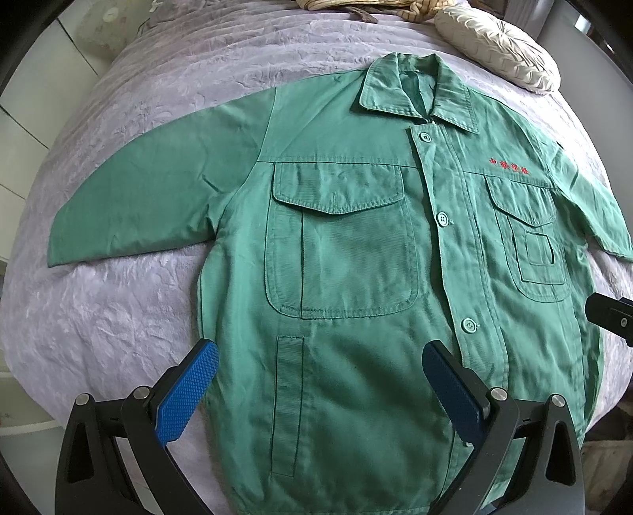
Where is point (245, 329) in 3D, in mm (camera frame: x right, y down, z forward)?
(-57, 50, 180)

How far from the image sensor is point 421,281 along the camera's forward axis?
166mm

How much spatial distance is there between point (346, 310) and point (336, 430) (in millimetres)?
89

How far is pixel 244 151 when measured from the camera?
0.766 feet

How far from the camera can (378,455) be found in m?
0.127

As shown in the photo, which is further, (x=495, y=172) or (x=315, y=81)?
(x=315, y=81)

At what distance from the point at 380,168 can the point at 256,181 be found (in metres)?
0.114

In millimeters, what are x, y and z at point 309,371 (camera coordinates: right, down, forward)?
(-6, 77, 164)

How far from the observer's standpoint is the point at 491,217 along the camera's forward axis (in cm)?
17.8

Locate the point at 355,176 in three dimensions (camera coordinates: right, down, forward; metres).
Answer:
(0.032, -0.077, 0.202)

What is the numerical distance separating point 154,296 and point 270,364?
14.3 centimetres

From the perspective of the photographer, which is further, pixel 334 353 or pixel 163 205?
pixel 163 205

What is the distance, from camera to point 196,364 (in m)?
0.086

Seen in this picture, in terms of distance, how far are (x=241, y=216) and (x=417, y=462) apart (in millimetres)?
241

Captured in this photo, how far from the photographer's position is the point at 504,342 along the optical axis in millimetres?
138

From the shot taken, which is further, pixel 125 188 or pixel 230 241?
pixel 125 188

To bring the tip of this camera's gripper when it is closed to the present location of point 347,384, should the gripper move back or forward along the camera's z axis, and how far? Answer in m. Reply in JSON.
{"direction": "forward", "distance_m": 0.025}

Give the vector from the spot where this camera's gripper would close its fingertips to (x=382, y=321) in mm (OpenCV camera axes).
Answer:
(44, 4, 28)

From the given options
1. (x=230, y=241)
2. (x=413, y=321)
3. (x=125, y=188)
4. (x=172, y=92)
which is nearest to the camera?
(x=413, y=321)

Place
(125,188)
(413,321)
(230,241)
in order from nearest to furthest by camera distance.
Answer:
1. (413,321)
2. (230,241)
3. (125,188)

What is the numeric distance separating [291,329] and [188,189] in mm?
184

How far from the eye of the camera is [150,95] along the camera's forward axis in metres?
0.286

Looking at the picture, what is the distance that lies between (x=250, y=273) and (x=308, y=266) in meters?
0.047

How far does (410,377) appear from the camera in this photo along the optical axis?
0.467 ft

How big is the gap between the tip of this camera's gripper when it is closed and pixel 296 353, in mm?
51

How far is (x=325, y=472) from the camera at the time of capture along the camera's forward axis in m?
0.136

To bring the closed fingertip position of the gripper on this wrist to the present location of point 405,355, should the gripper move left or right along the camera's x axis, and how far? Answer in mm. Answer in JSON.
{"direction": "right", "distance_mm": 57}
